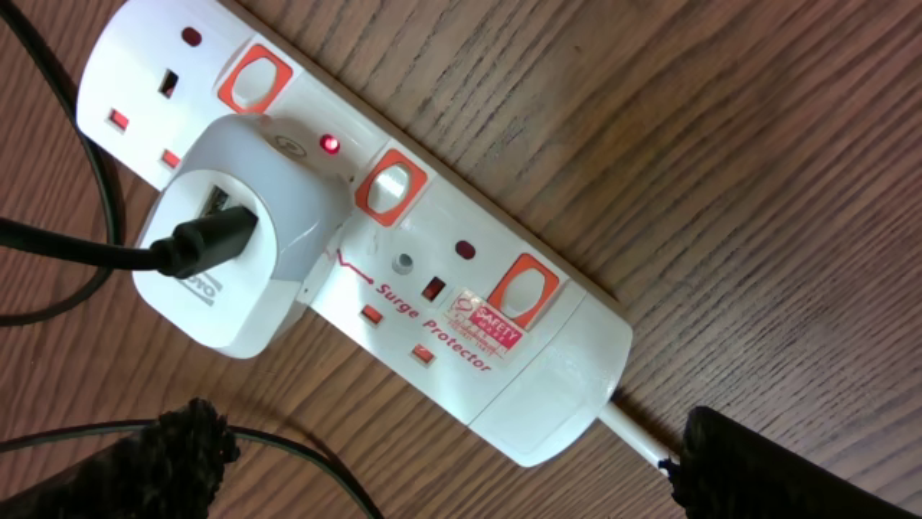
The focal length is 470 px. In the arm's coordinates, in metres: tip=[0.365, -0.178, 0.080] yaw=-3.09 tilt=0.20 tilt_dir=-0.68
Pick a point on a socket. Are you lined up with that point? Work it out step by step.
Socket: pixel (476, 310)
Spot straight below the gripper: (486, 309)
Offset right in the picture: about -0.003 m
Offset up in the picture: about -0.001 m
Picture right, in the arm's axes = (cos(yaw), sin(yaw)) = (cos(-3.09), sin(-3.09)) = (-0.999, -0.052)
Picture up, in the arm's axes = (-sin(yaw), cos(yaw)) = (0.052, -0.999)
Move = offset right * picture right + offset up * picture up = -0.003 * (-0.999, -0.052) + (-0.001) * (0.052, -0.999) = (0.003, 0.001) m
New position = tip + move = (0.365, -0.178) + (0.003, 0.001) = (0.368, -0.177) m
Length of the move = sqrt(0.003^2 + 0.001^2) = 0.003 m
Lined up (within 0.02 m)? 0.003 < 0.02, so yes
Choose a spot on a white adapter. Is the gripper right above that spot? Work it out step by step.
White adapter: pixel (262, 300)
Spot straight below the gripper: (486, 309)
Offset right in the picture: about -0.061 m
Offset up in the picture: about 0.011 m
Picture right, in the arm's axes = (cos(yaw), sin(yaw)) = (cos(-3.09), sin(-3.09)) = (-0.999, -0.052)
Picture up, in the arm's axes = (-sin(yaw), cos(yaw)) = (0.052, -0.999)
Move = offset right * picture right + offset up * picture up = -0.061 * (-0.999, -0.052) + 0.011 * (0.052, -0.999) = (0.062, -0.008) m
New position = tip + move = (0.365, -0.178) + (0.062, -0.008) = (0.427, -0.186) m
Length of the move = sqrt(0.062^2 + (-0.008)^2) = 0.063 m
Lined up (within 0.02 m)? 0.063 >= 0.02, so no
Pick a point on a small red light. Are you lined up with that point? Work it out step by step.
Small red light: pixel (332, 146)
Spot straight below the gripper: (486, 309)
Offset right in the picture: about -0.049 m
Offset up in the picture: about 0.052 m
Picture right, in the arm's axes = (cos(yaw), sin(yaw)) = (cos(-3.09), sin(-3.09)) = (-0.999, -0.052)
Picture up, in the arm's axes = (-sin(yaw), cos(yaw)) = (0.052, -0.999)
Move = offset right * picture right + offset up * picture up = -0.049 * (-0.999, -0.052) + 0.052 * (0.052, -0.999) = (0.052, -0.049) m
New position = tip + move = (0.365, -0.178) + (0.052, -0.049) = (0.417, -0.227) m
Length of the move = sqrt(0.052^2 + (-0.049)^2) = 0.071 m
Lined up (within 0.02 m)? 0.071 >= 0.02, so no
